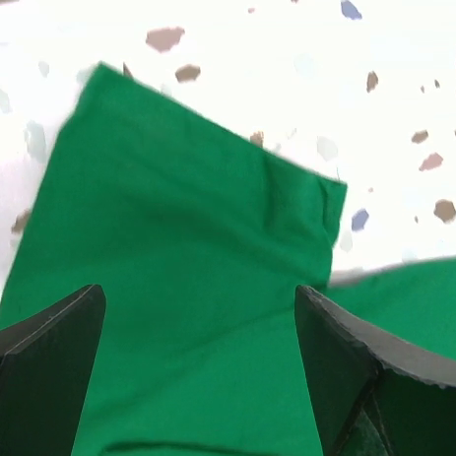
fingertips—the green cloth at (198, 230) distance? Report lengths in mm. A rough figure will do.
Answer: about 74 millimeters
